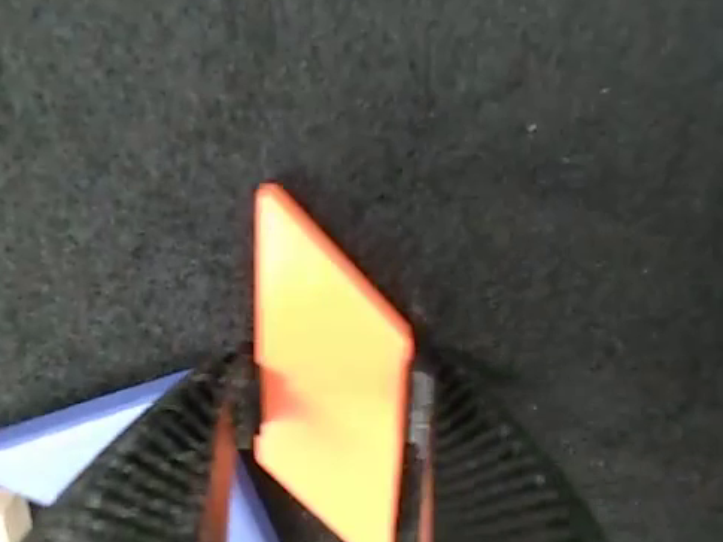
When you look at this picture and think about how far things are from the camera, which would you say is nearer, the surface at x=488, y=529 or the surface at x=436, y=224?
the surface at x=488, y=529
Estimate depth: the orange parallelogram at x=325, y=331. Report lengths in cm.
11.7 centimetres
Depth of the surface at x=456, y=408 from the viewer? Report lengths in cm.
10.7 centimetres
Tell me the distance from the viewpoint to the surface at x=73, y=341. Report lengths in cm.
12.1 centimetres
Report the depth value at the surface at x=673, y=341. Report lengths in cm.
11.9 centimetres
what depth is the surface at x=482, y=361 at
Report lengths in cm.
12.2 centimetres
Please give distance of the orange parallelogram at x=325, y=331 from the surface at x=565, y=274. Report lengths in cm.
4.2 centimetres
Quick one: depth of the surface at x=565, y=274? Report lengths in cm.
11.5 centimetres
